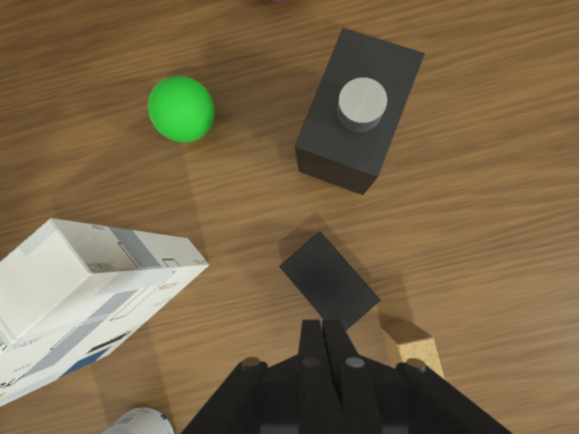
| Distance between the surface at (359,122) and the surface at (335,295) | 0.124 m |
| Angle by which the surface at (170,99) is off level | 8 deg |
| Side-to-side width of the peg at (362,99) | 0.029 m |
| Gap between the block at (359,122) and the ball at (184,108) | 0.080 m |
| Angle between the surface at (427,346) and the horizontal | 0 deg |
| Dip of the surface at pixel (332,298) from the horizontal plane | 0 deg |
